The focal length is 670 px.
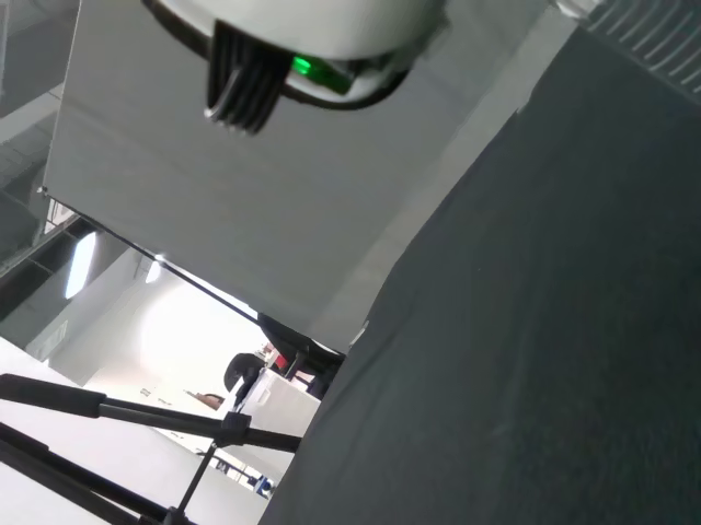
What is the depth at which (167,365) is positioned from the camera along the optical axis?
6.614 m

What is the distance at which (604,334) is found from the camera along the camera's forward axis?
0.222 meters

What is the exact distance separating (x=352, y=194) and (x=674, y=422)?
1.213 meters

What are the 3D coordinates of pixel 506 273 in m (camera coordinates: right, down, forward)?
(0.086, 0.006, 0.378)

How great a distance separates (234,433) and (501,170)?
427mm

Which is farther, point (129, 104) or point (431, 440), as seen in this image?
point (129, 104)

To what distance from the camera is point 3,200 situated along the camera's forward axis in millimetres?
5710

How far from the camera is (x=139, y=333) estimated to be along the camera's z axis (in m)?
6.749

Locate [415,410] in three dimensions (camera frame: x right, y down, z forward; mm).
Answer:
(35, 84, 381)

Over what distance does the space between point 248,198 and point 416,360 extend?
1.057m

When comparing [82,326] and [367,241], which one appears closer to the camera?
[367,241]

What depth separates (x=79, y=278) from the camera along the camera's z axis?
6688 millimetres

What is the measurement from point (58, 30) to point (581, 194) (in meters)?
5.780

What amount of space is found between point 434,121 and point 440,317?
0.812 metres

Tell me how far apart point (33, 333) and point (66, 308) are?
15.09 inches

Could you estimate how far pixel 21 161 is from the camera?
18.817ft

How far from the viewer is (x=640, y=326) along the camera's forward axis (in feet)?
0.667

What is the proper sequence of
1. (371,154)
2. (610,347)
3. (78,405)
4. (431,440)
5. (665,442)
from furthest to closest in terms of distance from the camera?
(371,154) → (78,405) → (431,440) → (610,347) → (665,442)

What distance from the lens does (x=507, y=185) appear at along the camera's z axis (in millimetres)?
539

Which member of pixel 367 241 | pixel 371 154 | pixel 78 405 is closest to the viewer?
pixel 78 405

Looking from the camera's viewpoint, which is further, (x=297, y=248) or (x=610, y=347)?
(x=297, y=248)

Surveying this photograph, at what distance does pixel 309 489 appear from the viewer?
21.26 inches

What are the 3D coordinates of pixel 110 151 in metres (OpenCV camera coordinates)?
(-0.543, -0.251, 1.503)
